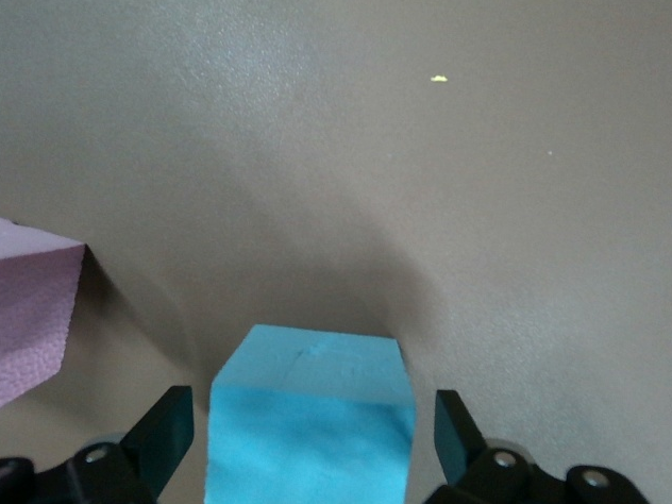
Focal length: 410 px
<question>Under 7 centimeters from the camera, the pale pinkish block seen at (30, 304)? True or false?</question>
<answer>false</answer>
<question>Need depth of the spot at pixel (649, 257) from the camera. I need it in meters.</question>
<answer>0.171 meters</answer>
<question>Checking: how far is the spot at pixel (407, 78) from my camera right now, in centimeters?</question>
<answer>16.5 centimeters</answer>
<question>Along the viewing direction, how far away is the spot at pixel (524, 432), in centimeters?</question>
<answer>18.1 centimeters</answer>
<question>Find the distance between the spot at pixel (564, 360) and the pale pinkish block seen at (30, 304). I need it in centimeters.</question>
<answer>21.5 centimeters</answer>
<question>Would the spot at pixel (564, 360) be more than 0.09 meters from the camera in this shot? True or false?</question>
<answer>true</answer>
